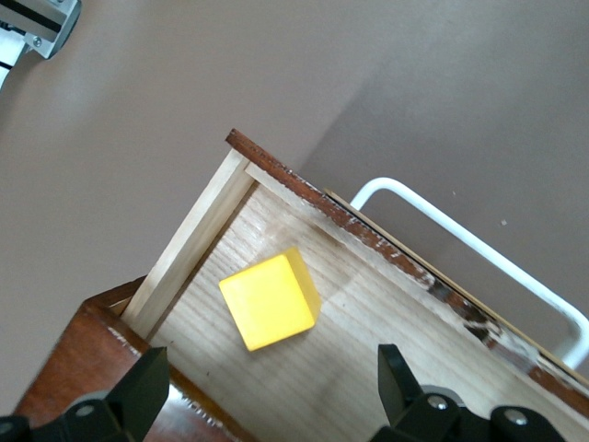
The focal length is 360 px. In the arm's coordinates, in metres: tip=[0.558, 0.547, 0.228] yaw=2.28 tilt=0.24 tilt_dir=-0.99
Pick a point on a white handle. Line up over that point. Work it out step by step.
White handle: pixel (571, 350)
Spot straight below the gripper: (298, 313)
Error right in the picture ≈ 0.230 m
Error up in the picture ≈ -0.082 m
Picture right, in the arm's axes = (cos(yaw), sin(yaw)) = (cos(2.28), sin(2.28)) = (-0.651, 0.759)
Picture up, in the arm's axes = (-sin(yaw), cos(yaw)) = (-0.759, -0.651)
Move = error right × picture right + error up × picture up = 0.230 × (-0.651, 0.759) + (-0.082) × (-0.759, -0.651) = (-0.087, 0.228) m
New position = tip + move = (0.558, 0.547) + (-0.087, 0.228) = (0.471, 0.775) m
Distance to move = √((-0.087)² + 0.228²) = 0.244 m
Already lined up (within 0.02 m)? 0.244 ≥ 0.02, so no
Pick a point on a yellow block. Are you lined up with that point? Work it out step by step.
Yellow block: pixel (272, 299)
Spot straight below the gripper: (298, 313)
Error right in the picture ≈ -0.016 m
Error up in the picture ≈ 0.008 m
Picture right, in the arm's axes = (cos(yaw), sin(yaw)) = (cos(2.28), sin(2.28)) = (-0.651, 0.759)
Picture up, in the arm's axes = (-sin(yaw), cos(yaw)) = (-0.759, -0.651)
Move = error right × picture right + error up × picture up = -0.016 × (-0.651, 0.759) + 0.008 × (-0.759, -0.651) = (0.004, -0.017) m
New position = tip + move = (0.558, 0.547) + (0.004, -0.017) = (0.562, 0.530) m
Distance to move = √(0.004² + (-0.017)²) = 0.017 m
Lined up (within 0.02 m)? 0.017 < 0.02, so yes
